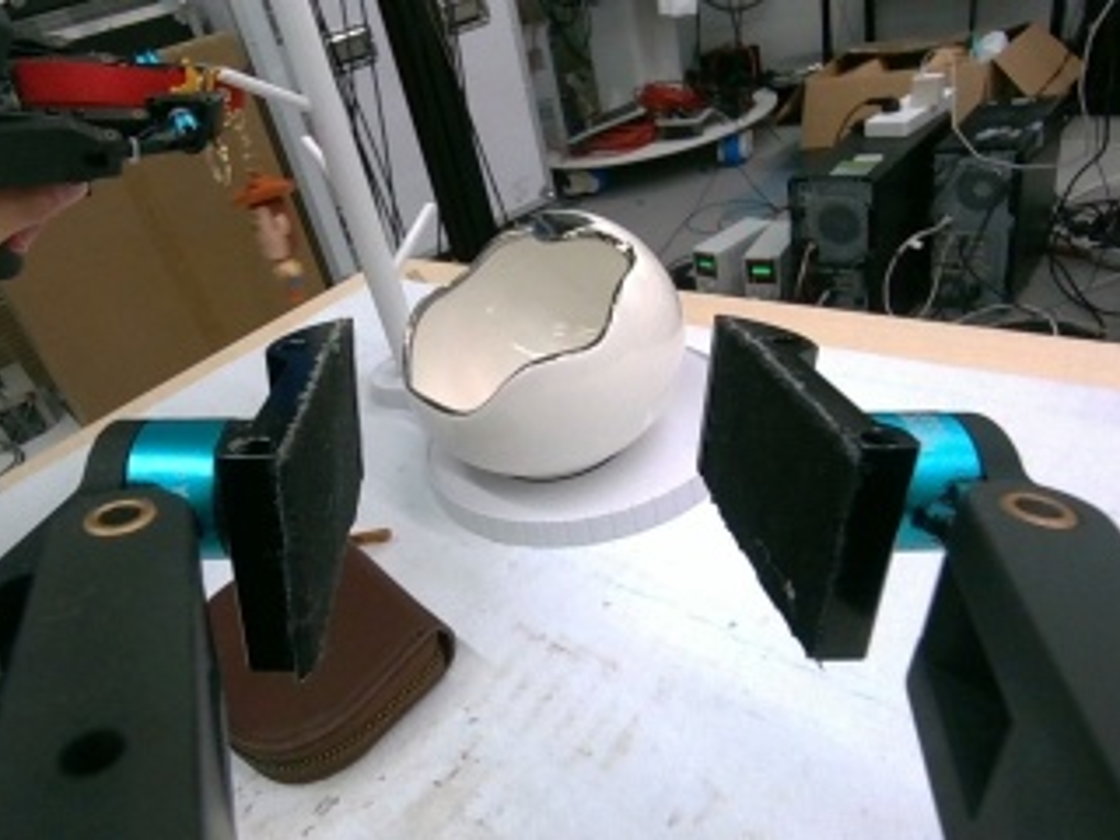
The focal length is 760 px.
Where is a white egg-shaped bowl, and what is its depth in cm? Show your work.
Location: (582, 386)
Edges: (428, 431), (664, 274)
Size in the image = √((664 − 428)² + (431 − 274)²) = 283 px
Real size ≈ 12.3 cm
Distance from the camera = focal length × real size / size in the image = 760 × 12.3 / 283 = 33.0 cm
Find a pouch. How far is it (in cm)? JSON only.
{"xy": [306, 726], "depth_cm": 26.5}
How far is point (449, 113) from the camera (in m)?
1.48
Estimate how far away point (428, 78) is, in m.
1.44
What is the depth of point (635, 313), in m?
0.31
